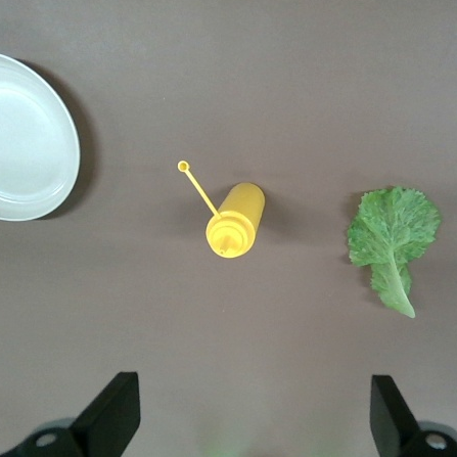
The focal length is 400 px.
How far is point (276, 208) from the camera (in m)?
0.52
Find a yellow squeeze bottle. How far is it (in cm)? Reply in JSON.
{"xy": [231, 232], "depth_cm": 37.0}
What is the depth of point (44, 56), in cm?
46.2
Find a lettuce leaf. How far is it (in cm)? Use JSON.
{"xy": [392, 230], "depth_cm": 50.1}
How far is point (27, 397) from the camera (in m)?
0.63
